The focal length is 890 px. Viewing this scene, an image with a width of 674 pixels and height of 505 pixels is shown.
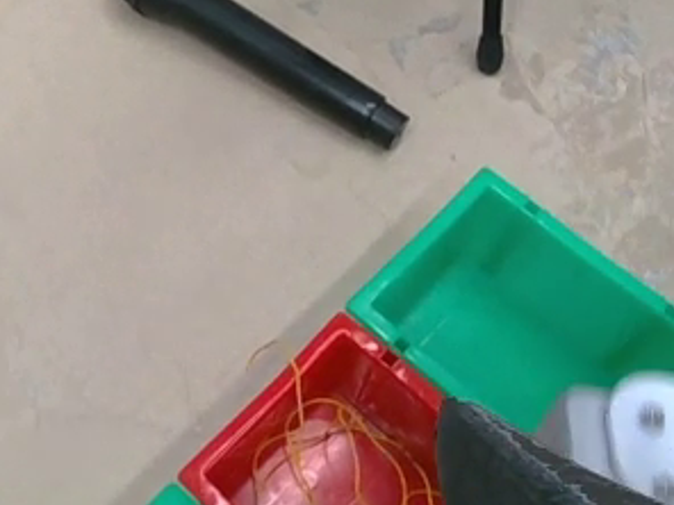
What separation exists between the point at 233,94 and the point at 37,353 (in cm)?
22.1

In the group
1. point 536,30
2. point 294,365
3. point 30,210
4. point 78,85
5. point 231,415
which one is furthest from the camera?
point 536,30

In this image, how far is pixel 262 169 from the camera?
1.907 ft

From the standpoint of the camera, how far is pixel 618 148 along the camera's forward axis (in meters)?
0.621

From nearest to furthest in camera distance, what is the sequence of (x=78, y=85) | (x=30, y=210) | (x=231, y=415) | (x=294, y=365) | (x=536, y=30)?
(x=294, y=365)
(x=231, y=415)
(x=30, y=210)
(x=78, y=85)
(x=536, y=30)

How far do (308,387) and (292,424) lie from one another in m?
0.041

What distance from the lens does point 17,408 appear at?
490 millimetres

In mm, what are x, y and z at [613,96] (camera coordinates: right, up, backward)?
(188, 107, -641)

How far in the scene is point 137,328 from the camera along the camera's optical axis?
52.2 cm

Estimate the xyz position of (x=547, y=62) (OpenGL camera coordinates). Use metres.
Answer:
(0.145, 0.133, -0.647)

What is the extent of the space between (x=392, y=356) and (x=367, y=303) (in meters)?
0.030

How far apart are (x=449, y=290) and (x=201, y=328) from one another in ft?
0.503

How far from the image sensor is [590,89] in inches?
25.22

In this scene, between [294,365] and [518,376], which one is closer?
[294,365]

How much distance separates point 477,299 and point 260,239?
137mm

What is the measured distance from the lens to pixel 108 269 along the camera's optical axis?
536mm

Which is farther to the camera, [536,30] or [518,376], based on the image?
[536,30]

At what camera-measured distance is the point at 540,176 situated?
1.982 ft

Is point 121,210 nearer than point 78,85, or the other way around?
point 121,210

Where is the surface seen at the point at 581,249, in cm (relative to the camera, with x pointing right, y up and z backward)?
(12.8, 0.1, -49.1)

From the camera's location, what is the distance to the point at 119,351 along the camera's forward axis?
0.513 metres

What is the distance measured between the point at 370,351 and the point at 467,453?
0.316 m

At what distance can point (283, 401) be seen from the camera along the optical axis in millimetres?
445
